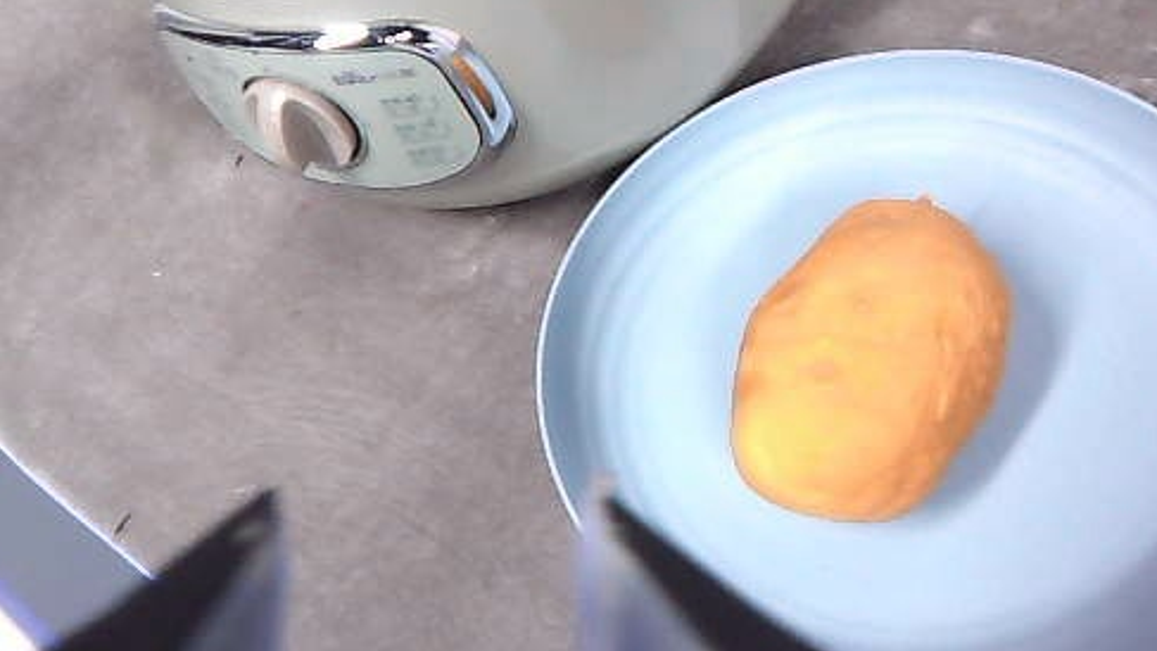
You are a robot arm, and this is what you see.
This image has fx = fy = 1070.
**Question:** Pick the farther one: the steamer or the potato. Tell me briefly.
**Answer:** The steamer is farther.

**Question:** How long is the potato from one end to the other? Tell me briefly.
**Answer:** It's about 8.9 centimetres long.

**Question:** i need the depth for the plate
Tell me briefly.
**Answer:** Somewhere near 34.8 centimetres.

